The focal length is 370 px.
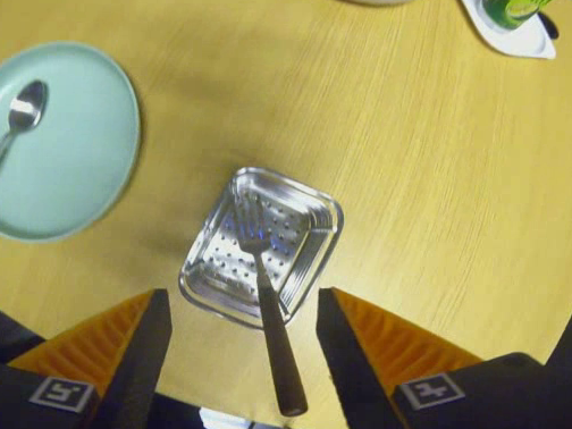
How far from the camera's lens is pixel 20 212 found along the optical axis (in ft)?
0.919

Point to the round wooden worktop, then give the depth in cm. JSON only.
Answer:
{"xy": [420, 185], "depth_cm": 31.8}

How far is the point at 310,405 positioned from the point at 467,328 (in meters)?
0.162

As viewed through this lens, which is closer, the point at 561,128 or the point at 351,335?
the point at 351,335

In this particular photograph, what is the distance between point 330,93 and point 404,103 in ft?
0.239

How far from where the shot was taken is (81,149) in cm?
29.3

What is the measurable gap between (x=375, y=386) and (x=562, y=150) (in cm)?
40.1

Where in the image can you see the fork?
(270, 299)

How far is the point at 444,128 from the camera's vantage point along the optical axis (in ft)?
1.069

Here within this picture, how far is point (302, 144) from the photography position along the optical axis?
314 mm

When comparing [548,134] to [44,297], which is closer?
[44,297]

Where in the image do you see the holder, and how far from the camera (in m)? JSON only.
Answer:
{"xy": [306, 247], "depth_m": 0.289}

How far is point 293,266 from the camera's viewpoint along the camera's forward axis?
0.953ft

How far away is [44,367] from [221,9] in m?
0.375

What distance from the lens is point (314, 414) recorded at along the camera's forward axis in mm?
294

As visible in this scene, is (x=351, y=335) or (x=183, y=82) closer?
(x=351, y=335)

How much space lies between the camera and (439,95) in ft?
1.080

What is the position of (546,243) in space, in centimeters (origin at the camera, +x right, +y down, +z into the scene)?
(27.5, 4.9, 32.3)

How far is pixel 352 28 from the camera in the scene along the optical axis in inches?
12.98

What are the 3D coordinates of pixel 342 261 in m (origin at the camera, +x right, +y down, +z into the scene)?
(0.047, 0.046, 0.307)
